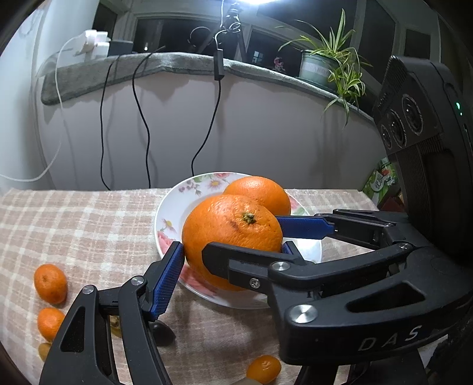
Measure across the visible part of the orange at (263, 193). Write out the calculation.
True span: about 6.6 cm
Opposite edges: (234, 181), (290, 205)
Span in the image = sqrt((290 - 234)^2 + (205 - 181)^2) = 61 px
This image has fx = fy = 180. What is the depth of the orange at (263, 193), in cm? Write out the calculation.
Distance from the camera = focal length * true span / span in the image = 180 * 6.6 / 61 = 19.5 cm
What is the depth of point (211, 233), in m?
0.103
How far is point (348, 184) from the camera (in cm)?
65.2
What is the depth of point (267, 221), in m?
0.114
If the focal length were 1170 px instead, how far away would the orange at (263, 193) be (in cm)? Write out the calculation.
Distance from the camera = focal length * true span / span in the image = 1170 * 6.6 / 61 = 126.6 cm
